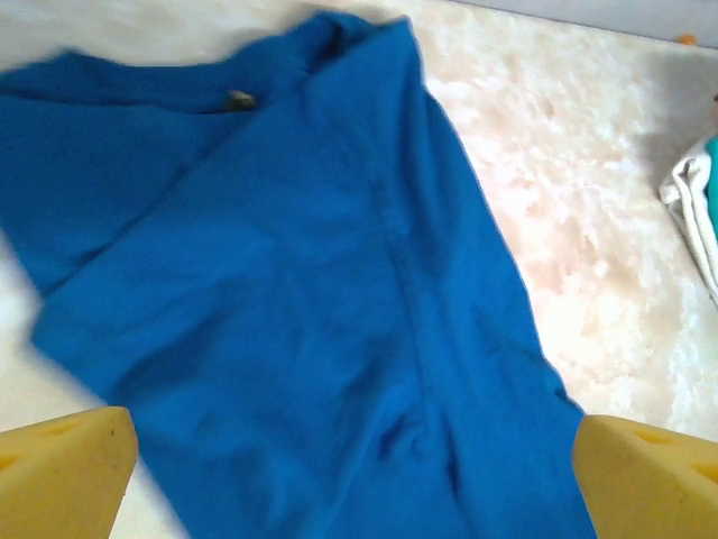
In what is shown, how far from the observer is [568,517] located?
0.867 ft

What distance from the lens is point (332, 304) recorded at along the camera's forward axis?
0.734 ft

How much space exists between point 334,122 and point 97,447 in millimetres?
211

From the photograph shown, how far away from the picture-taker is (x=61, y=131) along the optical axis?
196mm

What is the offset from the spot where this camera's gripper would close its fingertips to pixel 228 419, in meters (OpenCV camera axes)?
(-0.055, 0.030, 0.100)

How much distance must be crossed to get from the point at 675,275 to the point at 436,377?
10.20 inches

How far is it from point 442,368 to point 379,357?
4.2 cm

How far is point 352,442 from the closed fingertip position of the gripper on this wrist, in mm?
130

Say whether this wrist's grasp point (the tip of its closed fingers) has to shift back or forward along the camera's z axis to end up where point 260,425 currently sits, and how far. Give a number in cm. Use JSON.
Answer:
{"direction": "forward", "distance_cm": 10.4}

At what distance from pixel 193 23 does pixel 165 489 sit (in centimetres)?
23.6

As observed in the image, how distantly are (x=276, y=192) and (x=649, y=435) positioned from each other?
0.188 m

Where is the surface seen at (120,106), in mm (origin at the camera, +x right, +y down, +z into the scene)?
(-110, -80, 209)

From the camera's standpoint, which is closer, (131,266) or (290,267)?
(131,266)

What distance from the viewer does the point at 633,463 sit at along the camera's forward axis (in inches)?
2.98

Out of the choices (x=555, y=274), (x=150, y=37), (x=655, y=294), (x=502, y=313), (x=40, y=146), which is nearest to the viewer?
(x=40, y=146)

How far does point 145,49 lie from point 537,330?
11.27 inches

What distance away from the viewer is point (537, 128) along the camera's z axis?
0.334 meters

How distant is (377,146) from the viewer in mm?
262

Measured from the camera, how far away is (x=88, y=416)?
8.4 cm

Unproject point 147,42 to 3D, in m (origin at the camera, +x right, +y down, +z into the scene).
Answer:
(-0.107, -0.121, 0.229)

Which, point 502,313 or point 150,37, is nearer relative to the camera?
point 150,37

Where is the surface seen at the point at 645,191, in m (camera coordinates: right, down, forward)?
(0.250, -0.069, 0.371)

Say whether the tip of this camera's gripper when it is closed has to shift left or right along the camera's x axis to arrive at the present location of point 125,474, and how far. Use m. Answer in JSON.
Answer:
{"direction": "left", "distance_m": 0.048}

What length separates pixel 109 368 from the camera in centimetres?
18.4

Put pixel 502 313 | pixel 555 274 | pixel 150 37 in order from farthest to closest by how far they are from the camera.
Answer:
pixel 555 274 → pixel 502 313 → pixel 150 37

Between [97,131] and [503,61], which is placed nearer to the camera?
[97,131]

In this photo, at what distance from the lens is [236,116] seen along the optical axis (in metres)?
0.228
